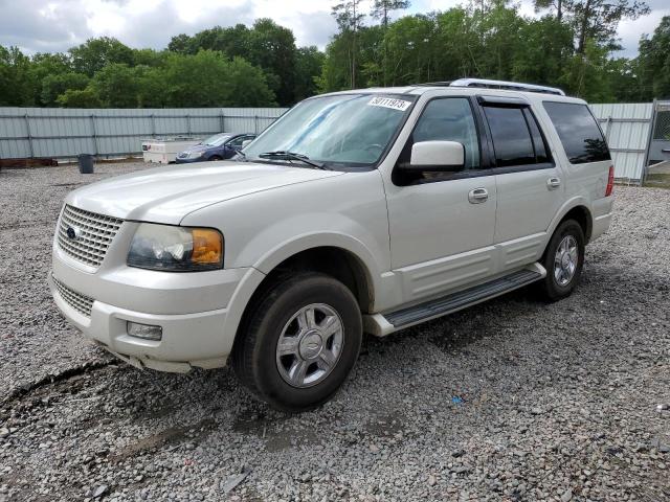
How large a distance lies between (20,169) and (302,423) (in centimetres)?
2249

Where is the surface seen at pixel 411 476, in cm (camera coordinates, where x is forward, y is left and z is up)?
(270, -39, -114)

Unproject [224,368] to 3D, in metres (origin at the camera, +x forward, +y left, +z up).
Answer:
(3.83, 0.80, -0.85)

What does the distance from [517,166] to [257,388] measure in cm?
286

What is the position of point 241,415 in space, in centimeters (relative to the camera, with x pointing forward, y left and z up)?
(323, 57, -100)

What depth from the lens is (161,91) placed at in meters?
59.2

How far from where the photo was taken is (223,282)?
8.88 feet

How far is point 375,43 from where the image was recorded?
5275 centimetres

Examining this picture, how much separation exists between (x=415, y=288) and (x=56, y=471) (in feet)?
7.72

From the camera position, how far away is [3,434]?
3027mm

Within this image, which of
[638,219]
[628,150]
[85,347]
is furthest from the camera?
[628,150]

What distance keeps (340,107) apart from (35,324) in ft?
10.6

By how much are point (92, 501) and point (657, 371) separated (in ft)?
12.3

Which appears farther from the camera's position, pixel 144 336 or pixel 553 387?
pixel 553 387

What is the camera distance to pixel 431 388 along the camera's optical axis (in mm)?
3578

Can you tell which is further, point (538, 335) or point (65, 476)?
point (538, 335)

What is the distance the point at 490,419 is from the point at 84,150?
25.8 meters

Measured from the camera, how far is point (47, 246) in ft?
25.3

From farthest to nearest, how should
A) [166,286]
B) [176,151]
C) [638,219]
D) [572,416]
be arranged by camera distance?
1. [176,151]
2. [638,219]
3. [572,416]
4. [166,286]

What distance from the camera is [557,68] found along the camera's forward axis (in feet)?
134

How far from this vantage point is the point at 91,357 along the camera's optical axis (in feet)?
13.0

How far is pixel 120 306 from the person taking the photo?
8.91 feet
